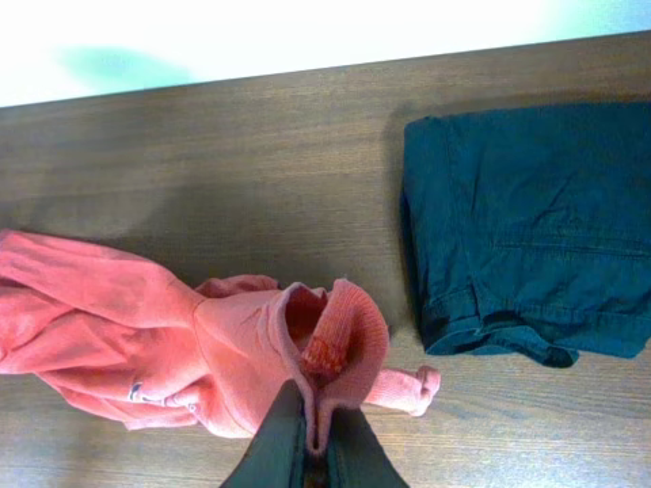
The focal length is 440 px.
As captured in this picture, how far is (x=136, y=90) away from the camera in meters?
0.606

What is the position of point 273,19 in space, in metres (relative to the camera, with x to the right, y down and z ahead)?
(-0.059, -0.252, 0.489)

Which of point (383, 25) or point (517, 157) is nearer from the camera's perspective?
point (517, 157)

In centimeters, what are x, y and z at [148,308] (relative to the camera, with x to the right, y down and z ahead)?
(-18.8, 6.8, 46.1)

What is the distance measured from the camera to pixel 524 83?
1.735 ft

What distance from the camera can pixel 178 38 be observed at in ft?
1.683

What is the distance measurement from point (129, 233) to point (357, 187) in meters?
0.293

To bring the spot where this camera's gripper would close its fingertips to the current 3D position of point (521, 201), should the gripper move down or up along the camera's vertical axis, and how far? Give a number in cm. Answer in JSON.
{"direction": "up", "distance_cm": 7.7}

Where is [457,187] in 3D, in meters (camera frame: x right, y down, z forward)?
(0.134, -0.057, 0.451)

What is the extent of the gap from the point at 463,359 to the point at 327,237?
0.197 meters

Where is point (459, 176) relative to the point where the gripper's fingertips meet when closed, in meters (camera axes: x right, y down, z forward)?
(0.140, -0.104, 0.360)

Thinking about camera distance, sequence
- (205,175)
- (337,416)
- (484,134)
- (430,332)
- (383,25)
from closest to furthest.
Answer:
(337,416) < (430,332) < (484,134) < (383,25) < (205,175)

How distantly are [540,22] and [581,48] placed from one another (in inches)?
2.61

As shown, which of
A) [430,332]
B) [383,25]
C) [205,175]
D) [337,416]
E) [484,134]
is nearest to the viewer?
[337,416]

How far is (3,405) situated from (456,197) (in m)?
0.581

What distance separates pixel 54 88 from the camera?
60.0cm

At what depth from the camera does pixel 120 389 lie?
1.465 feet

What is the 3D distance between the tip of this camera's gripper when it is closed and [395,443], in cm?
39.9

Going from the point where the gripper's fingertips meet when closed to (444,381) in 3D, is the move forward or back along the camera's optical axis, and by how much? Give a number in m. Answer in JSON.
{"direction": "forward", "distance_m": 0.362}

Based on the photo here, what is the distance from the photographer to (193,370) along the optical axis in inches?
16.82

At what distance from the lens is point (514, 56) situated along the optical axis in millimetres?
539

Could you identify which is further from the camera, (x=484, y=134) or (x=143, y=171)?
(x=143, y=171)

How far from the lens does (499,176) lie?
0.451 metres

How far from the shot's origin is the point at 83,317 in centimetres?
48.5

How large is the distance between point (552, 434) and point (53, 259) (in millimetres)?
579

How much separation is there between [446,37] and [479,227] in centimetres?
24.3

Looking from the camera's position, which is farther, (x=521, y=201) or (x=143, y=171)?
(x=143, y=171)
